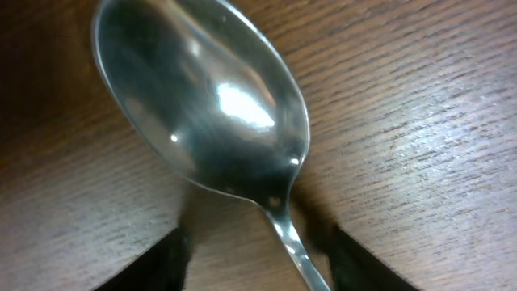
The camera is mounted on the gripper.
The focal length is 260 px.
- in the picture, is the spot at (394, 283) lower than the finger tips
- Yes
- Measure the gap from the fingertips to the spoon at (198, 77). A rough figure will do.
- About 6 cm
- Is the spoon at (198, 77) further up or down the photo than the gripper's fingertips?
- Up
